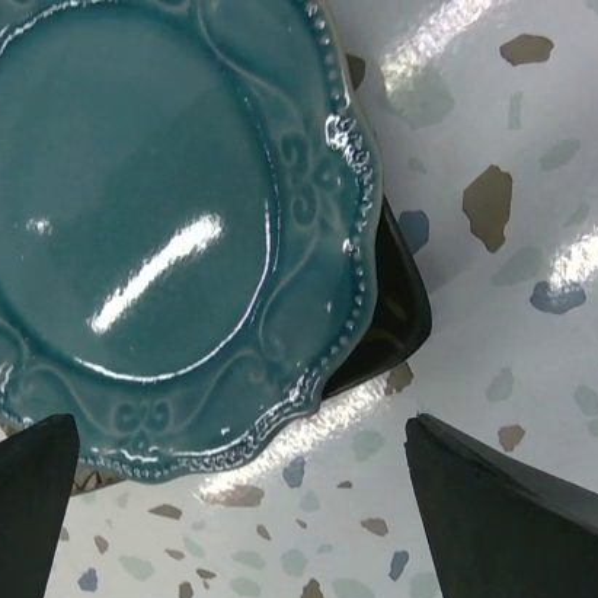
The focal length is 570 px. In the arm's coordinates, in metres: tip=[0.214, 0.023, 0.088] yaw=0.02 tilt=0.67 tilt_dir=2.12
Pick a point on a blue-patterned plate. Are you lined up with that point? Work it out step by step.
Blue-patterned plate: pixel (127, 189)
Going straight down, the gripper lands at: (290, 374)
Gap right in the picture ≈ -0.067 m
Gap up in the picture ≈ 0.058 m
Picture right, in the arm's axes = (cos(yaw), sin(yaw)) = (cos(0.02), sin(0.02)) = (1.000, 0.020)
Picture up, in the arm's axes = (-sin(yaw), cos(yaw)) = (-0.020, 1.000)
Move = gap right × picture right + gap up × picture up = -0.067 × (1.000, 0.020) + 0.058 × (-0.020, 1.000) = (-0.068, 0.057) m
Goal = tip + move = (0.214, 0.023) + (-0.068, 0.057) = (0.146, 0.080) m
Distance to move = √((-0.068)² + 0.057²) = 0.089 m
Lined up (within 0.02 m)? 0.089 ≥ 0.02, so no
